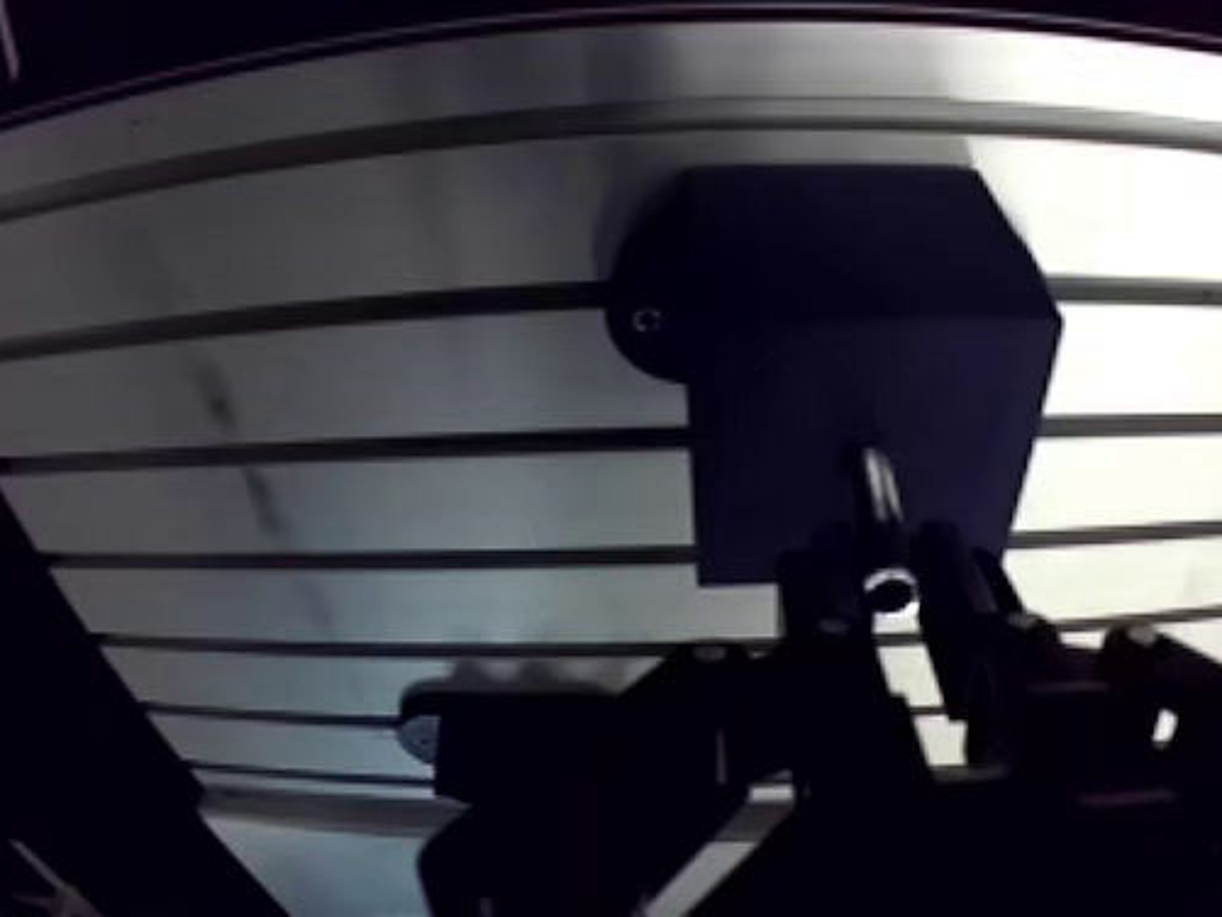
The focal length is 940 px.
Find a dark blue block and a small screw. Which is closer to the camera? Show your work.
Dark blue block: pixel (850, 293), depth: about 17.9 cm
Small screw: pixel (645, 318), depth: about 24.1 cm
Comparison: 17.9 < 24.1
Closer: dark blue block
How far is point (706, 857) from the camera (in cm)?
42.6
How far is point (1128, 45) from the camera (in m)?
0.204
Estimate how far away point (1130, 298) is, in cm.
25.5
